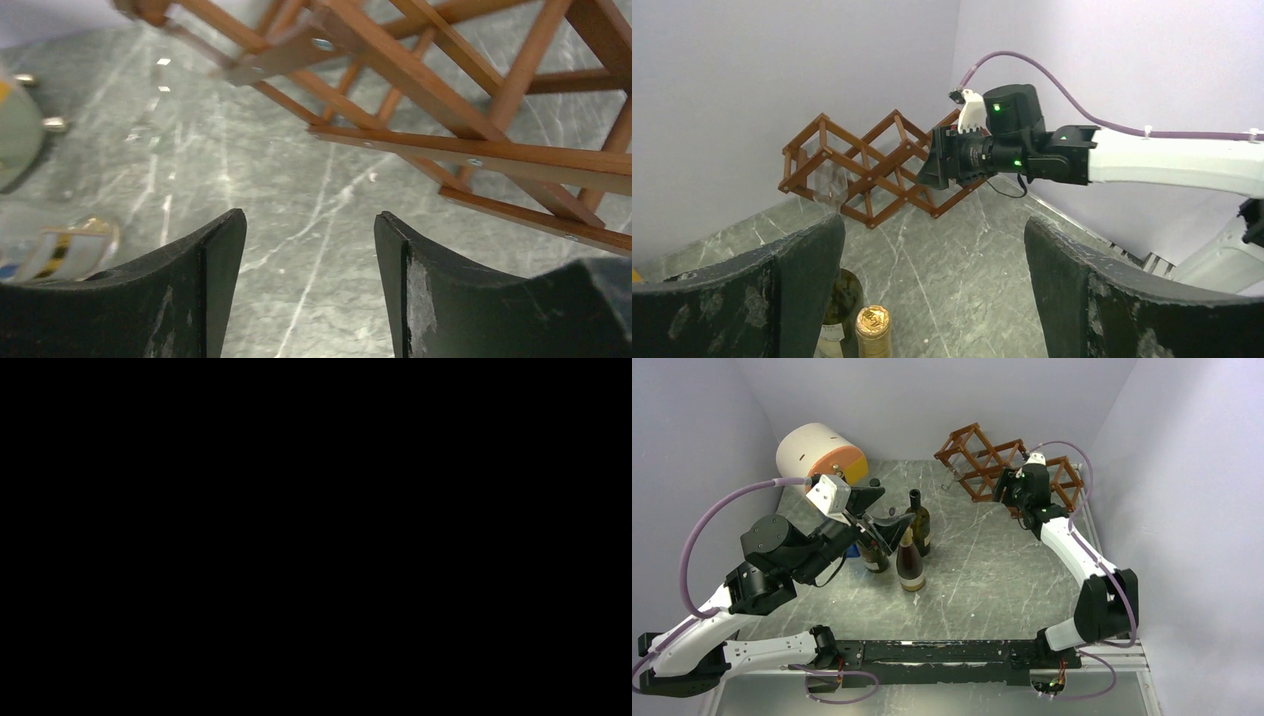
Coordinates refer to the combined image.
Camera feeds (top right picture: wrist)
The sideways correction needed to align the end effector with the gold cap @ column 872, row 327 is 5.5 cm left.
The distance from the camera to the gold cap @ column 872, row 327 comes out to 26.2 cm.
